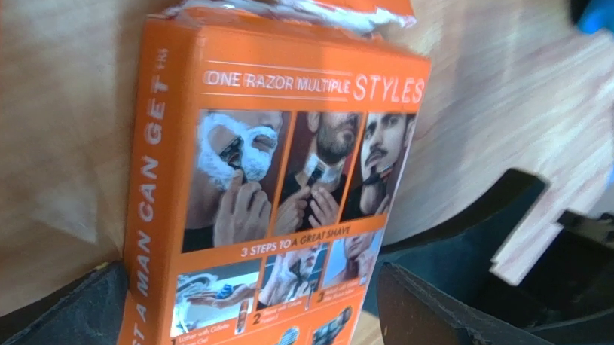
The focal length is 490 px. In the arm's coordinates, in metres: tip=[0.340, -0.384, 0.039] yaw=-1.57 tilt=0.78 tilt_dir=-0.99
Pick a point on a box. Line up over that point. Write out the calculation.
Box: at (261, 253)
Where the gripper would land: (248, 273)
Offset right in the picture: about 0.006 m
Offset up in the picture: about 0.005 m
Picture right, in the arm's axes = (cos(yaw), sin(yaw)) = (cos(-1.57), sin(-1.57)) = (0.001, -1.000)
Picture up, in the arm's axes = (-sin(yaw), cos(yaw)) = (1.000, 0.001)
Move = offset right * picture right + offset up * picture up = 0.006 * (0.001, -1.000) + 0.005 * (1.000, 0.001) = (0.005, -0.006) m
Goal = tip + move = (0.340, -0.384) + (0.005, -0.006) = (0.345, -0.390) m
Length of the move = sqrt(0.005^2 + (-0.006)^2) = 0.008 m
Already lined up (within 0.02 m)? 0.008 < 0.02, so yes
